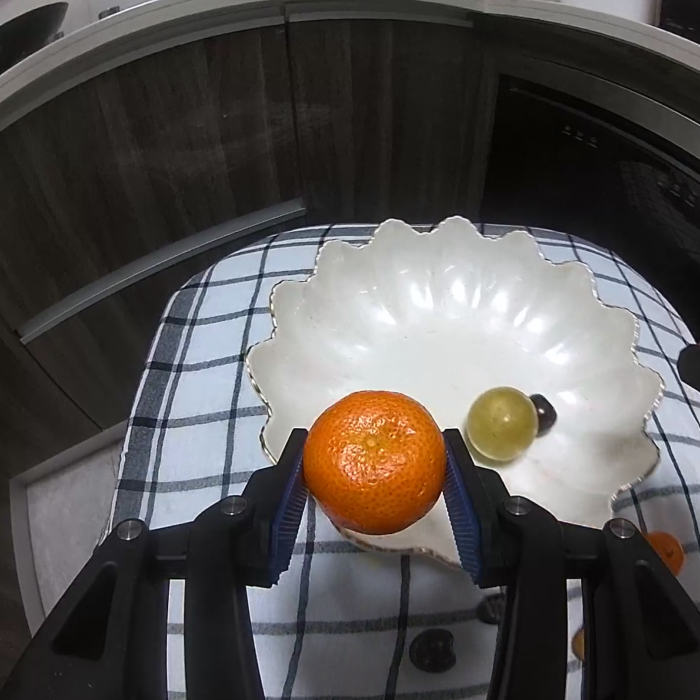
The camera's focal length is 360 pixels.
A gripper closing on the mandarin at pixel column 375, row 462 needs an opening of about 40 millimetres.
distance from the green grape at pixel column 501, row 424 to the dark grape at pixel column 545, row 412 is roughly 50 millimetres
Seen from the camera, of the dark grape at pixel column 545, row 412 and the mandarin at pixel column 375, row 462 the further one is the dark grape.
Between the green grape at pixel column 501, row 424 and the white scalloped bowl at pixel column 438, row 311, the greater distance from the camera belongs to the white scalloped bowl.
